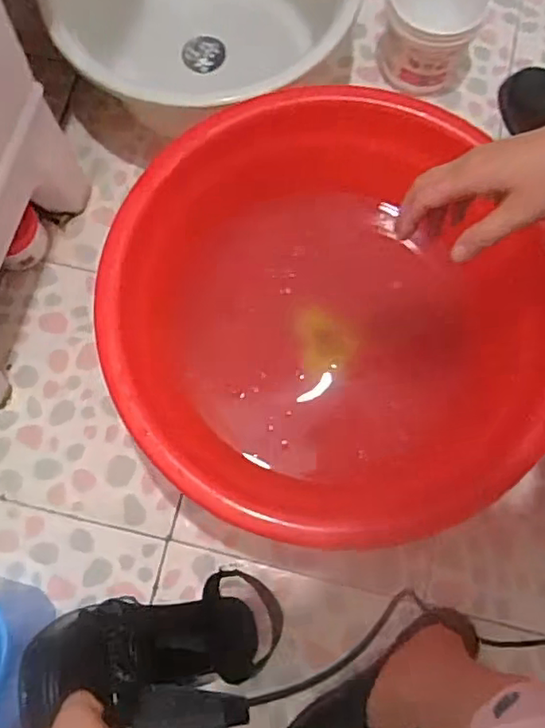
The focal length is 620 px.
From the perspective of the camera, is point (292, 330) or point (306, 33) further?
point (306, 33)

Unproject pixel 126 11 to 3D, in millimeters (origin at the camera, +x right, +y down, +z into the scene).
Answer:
(-202, -487, 855)

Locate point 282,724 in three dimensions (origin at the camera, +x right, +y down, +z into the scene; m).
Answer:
(0.011, 0.385, 0.661)

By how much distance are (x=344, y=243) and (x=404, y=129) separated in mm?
144

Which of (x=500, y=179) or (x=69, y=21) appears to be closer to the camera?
(x=500, y=179)

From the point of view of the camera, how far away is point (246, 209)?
0.719 metres

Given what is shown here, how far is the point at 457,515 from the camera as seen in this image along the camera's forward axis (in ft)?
1.878

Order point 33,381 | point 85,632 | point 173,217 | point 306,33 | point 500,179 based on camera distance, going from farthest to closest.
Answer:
point 306,33 → point 33,381 → point 173,217 → point 85,632 → point 500,179

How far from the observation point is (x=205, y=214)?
70.6cm

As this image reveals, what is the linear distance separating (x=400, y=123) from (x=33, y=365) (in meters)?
0.525

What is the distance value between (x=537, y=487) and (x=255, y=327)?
0.393m

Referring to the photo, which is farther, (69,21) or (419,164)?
(69,21)

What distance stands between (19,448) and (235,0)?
2.254 feet

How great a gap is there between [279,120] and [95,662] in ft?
1.831

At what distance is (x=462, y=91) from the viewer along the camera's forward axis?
0.868 m

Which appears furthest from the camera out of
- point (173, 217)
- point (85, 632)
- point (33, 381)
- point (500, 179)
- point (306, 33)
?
point (306, 33)

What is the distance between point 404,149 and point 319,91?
0.380 ft

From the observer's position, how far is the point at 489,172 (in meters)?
0.438

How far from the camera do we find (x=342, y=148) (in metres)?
0.705

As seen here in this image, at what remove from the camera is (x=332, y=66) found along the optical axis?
863 millimetres

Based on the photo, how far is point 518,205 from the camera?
16.91 inches

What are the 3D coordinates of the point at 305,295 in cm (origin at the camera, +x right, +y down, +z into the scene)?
(4.1, -8.4, 75.9)

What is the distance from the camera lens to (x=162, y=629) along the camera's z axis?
543mm
